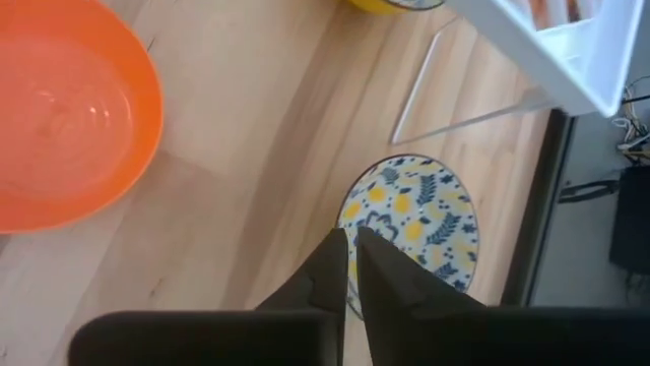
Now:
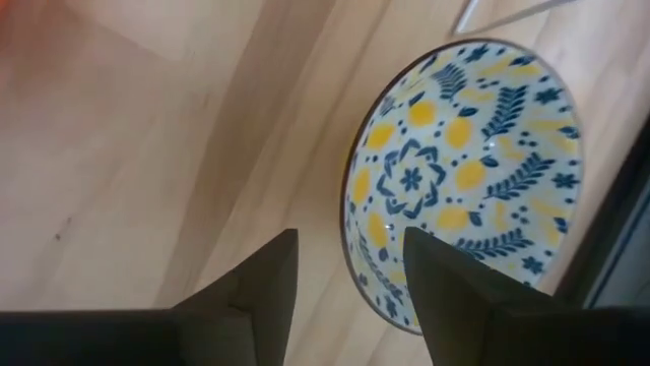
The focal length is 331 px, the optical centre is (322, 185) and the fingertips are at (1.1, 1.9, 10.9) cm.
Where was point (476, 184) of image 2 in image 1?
[419, 236]
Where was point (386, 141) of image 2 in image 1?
[356, 213]
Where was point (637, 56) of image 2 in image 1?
[515, 141]
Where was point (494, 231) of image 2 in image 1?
[434, 266]
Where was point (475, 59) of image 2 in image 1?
[400, 164]
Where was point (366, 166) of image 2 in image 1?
[345, 230]
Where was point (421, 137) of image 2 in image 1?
[379, 208]
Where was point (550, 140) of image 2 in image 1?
[455, 204]
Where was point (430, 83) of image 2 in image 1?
[378, 177]
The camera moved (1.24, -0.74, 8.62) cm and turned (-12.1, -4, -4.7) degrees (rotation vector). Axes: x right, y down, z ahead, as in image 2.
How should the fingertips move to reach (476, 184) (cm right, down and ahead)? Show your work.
Match in image 1: (419, 236)
Lens distortion: small
Corrected for the turn = (419, 236) rotated by (12.1, 4, 4.7) degrees = (442, 175)
Parallax in x = 442 - 476 = -34 px
Pixels from centre = 442 - 322 = 120 px
Depth = (focal length * move right - pixels from centre * move ahead) / parallax = (331 * 1.24 - 120 * 8.62) / (-34) = (410.44 - 1034.4) / (-34) = -623.96 / (-34) = 18.4 cm
Right of the camera = (x - centre x) * depth / focal length = (476 - 322) * 18.4 / 331 = 8.6 cm
Down from the camera = (y - centre y) * depth / focal length = (184 - 185) * 18.4 / 331 = -0.1 cm
Offset = (right, down, depth) - fingertips = (8.6, -0.1, 18.4) - (1.1, 1.9, 10.9) = (7.5, -2.0, 7.5) cm
If I closed now, would that point be between the fingertips? no
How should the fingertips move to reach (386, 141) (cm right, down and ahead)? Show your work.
Match in image 1: (356, 213)
Lens distortion: small
Corrected for the turn = (356, 213) rotated by (12.1, 4, 4.7) degrees = (380, 146)
Parallax in x = 380 - 386 = -6 px, too small to triangulate
Estimated depth ~ 15.8 cm
Right of the camera = (x - centre x) * depth / focal length = (386 - 322) * 15.8 / 331 = 3.1 cm
Down from the camera = (y - centre y) * depth / focal length = (141 - 185) * 15.8 / 331 = -2.1 cm
Offset = (right, down, depth) - fingertips = (3.1, -2.1, 15.8) - (1.1, 1.9, 10.9) = (2.0, -4.0, 4.9) cm
If I closed now, would that point be between the fingertips? no
